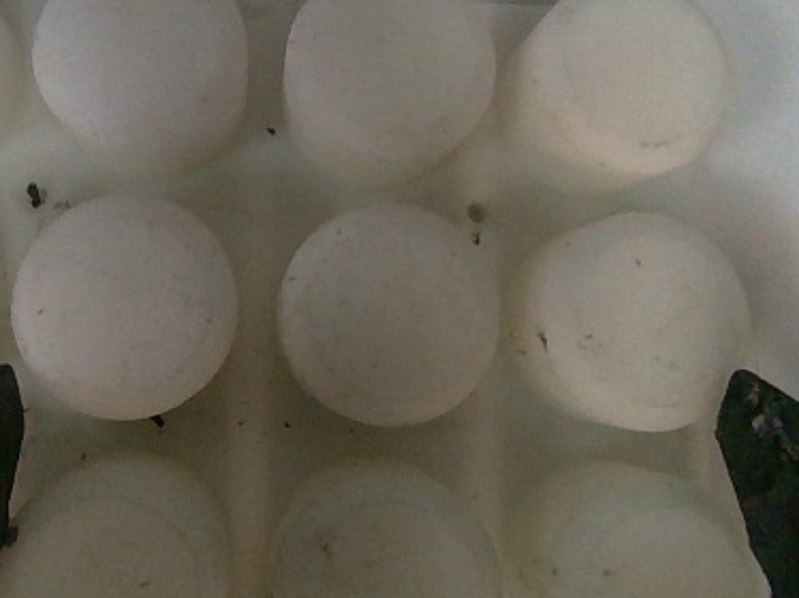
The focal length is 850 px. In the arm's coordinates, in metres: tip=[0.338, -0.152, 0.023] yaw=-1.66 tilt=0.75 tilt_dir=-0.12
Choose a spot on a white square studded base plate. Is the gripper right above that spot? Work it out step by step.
White square studded base plate: pixel (257, 223)
Where the gripper would land: (349, 401)
Gap right in the image ≈ -0.011 m
Gap up in the image ≈ 0.023 m
Image right, in the arm's axes = (cos(yaw), sin(yaw)) = (cos(-1.66), sin(-1.66)) = (-0.089, -0.996)
Image up, in the arm's axes = (-sin(yaw), cos(yaw)) = (0.996, -0.089)
Move = gap right × image right + gap up × image up = -0.011 × (-0.089, -0.996) + 0.023 × (0.996, -0.089) = (0.024, 0.009) m
Goal = tip + move = (0.338, -0.152) + (0.024, 0.009) = (0.362, -0.143) m
Length of the move = √(0.024² + 0.009²) = 0.026 m
Lined up (within 0.02 m)? 0.026 ≥ 0.02, so no
